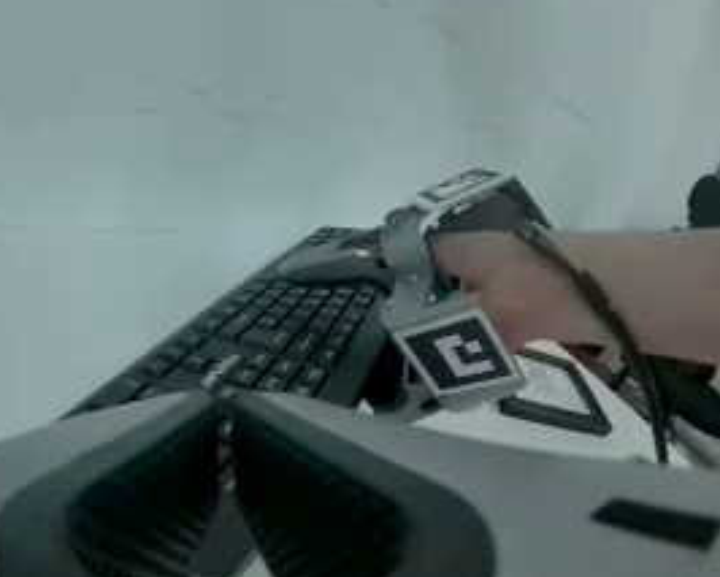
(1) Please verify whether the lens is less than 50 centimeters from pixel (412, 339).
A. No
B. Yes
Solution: B
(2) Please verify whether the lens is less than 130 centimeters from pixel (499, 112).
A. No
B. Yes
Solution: B
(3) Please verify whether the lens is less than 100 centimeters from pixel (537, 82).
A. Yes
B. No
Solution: A
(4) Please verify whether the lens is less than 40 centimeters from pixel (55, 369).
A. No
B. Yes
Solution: B
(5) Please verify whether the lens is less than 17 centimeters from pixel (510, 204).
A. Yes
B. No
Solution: B
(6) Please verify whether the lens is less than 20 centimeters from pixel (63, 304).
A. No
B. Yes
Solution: A
